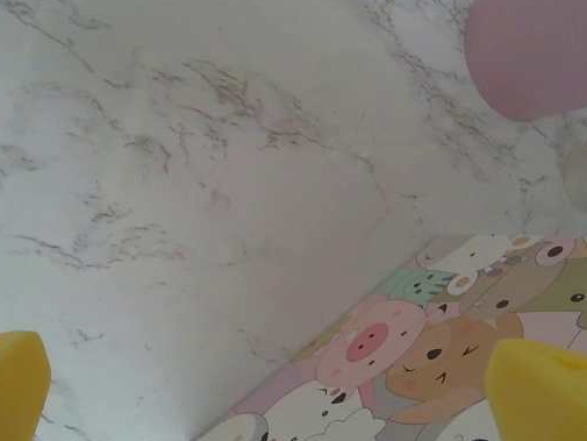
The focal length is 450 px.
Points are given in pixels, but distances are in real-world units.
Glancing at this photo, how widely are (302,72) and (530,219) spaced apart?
0.212 meters

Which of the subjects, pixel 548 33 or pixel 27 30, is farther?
pixel 548 33

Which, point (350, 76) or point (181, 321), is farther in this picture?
point (350, 76)

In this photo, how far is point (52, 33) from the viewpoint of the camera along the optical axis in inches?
8.49

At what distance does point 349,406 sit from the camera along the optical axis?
20.7cm

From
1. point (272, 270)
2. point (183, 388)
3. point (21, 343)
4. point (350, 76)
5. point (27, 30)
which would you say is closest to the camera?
point (21, 343)

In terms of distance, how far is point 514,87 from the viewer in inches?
12.40

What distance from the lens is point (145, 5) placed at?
0.235 m

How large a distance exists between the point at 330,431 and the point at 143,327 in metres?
0.108

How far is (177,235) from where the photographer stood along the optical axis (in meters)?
0.242

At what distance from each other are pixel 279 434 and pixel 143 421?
75 millimetres

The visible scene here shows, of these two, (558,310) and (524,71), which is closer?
(558,310)

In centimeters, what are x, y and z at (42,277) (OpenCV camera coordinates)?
(-12.3, 2.8, 21.4)

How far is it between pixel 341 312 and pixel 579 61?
0.669 feet

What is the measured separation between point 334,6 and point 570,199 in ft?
0.796

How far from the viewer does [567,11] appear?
0.266 m

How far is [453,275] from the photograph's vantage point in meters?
0.261

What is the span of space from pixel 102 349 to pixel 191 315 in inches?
1.89

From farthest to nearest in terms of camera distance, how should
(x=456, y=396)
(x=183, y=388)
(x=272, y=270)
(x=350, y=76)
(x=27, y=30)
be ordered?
(x=350, y=76) → (x=272, y=270) → (x=183, y=388) → (x=27, y=30) → (x=456, y=396)

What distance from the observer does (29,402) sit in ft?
0.281

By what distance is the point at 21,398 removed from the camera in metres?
0.082

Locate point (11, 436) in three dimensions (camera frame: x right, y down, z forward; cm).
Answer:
(-5.2, 4.0, 7.9)

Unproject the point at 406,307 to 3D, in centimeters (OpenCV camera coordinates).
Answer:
(6.2, 4.8, 25.6)
